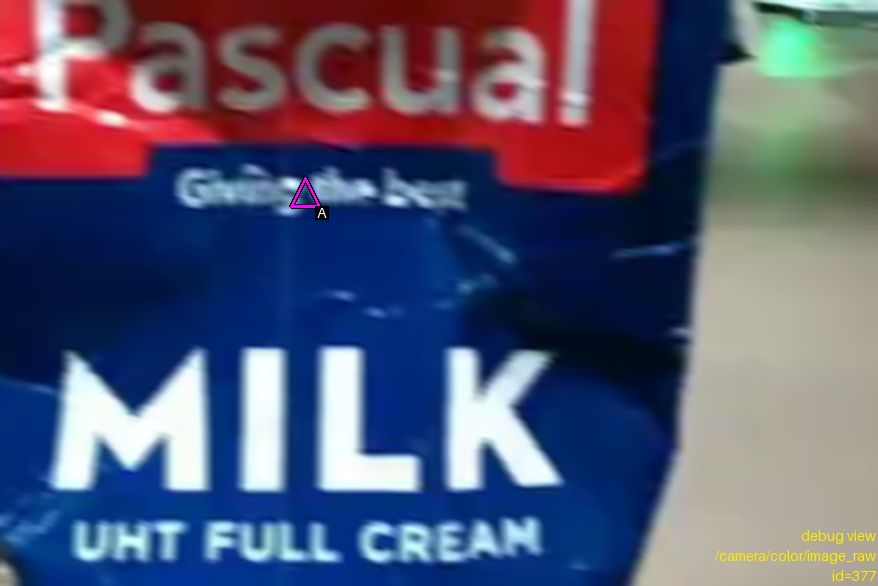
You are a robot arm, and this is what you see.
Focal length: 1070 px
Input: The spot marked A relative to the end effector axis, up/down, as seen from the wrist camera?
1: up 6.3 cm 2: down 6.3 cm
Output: 1
